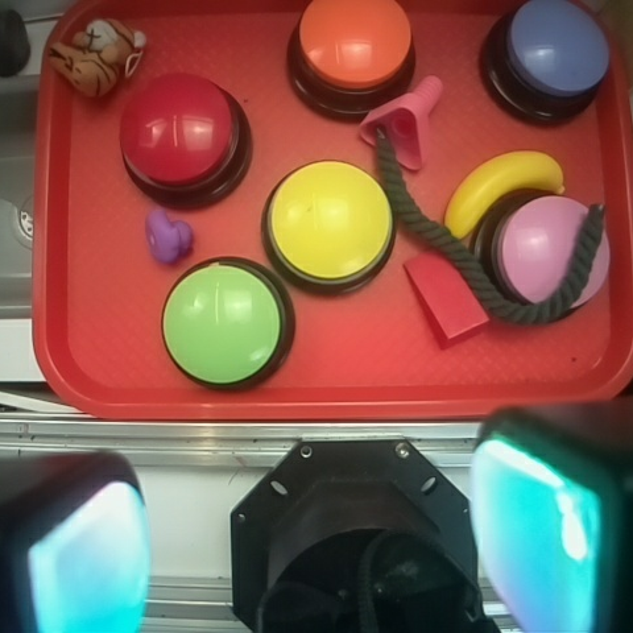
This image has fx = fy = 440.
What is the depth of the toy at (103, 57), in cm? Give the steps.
Real span ≈ 3.5 cm
Edges: (84, 31), (119, 78)
Apparent span = √((119 - 84)² + (78 - 31)²) = 59 px
Distance = focal length × real span / apparent span = 440 × 3.5 / 59 = 26.1 cm
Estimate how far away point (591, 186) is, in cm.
29.4
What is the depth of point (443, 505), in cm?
25.7
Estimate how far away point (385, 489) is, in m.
0.24
